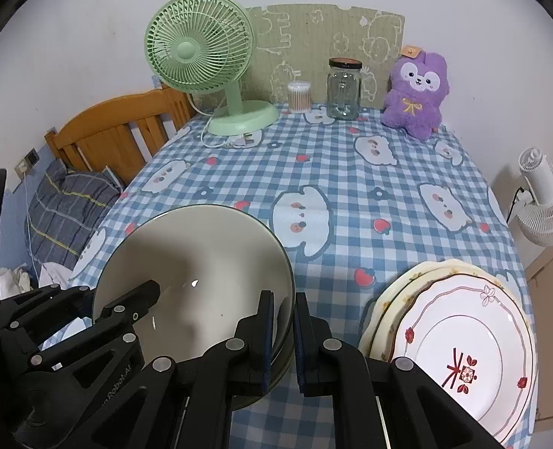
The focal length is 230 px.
As far as I can tell, the spot at 420,364 is 142 millimeters from the camera.
The z-distance from the camera to the spot at 453,100 is 416 millimeters.
The actual distance between the spot at 408,313 and the spot at 424,240 is close to 143 millimeters.
The depth of the spot at 424,240 is 255 millimeters.
Weighing the spot at 196,348 against the spot at 458,97 for camera distance, the nearer is the spot at 196,348.
In camera coordinates, the spot at 408,313 has a depth of 152 millimeters.
The depth of the spot at 227,169 is 385 millimeters.
Between the spot at 420,364 and the spot at 227,169, the distance is 382 millimeters.
